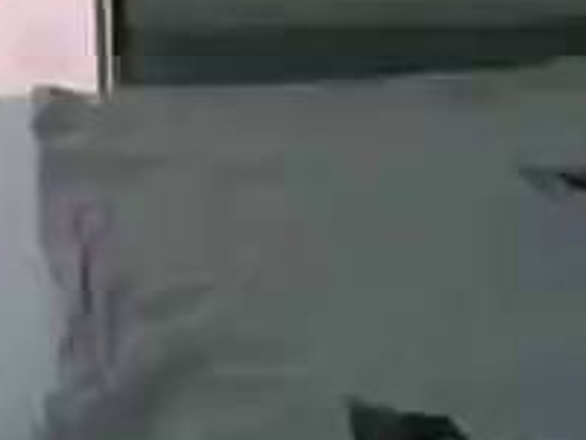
From the look of it, the shirt @ (479, 309) is 16.3 in from the camera.
The estimated depth of pixel (147, 297) from the camera is 15.8 in.
Measured from the camera, pixel (537, 177) is 21.3 in away.
Ranking pixel (147, 271) and pixel (62, 400) by depth, the farther comes out as pixel (147, 271).
Between pixel (581, 283) and pixel (540, 89), the one closer to the camera is pixel (581, 283).
